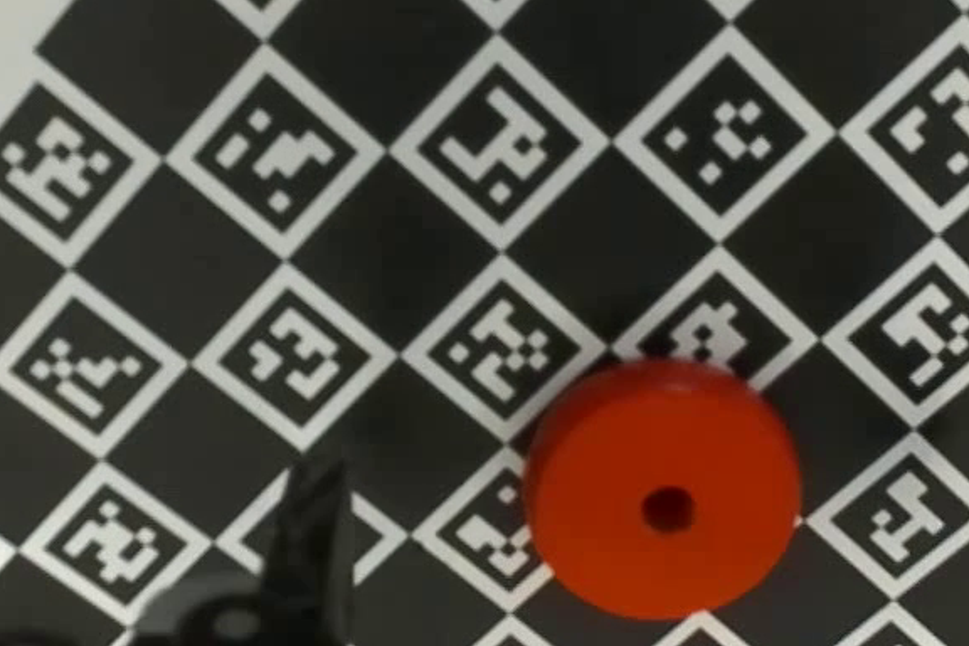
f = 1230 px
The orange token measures 36 millimetres across.
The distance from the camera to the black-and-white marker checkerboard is 151 millimetres.
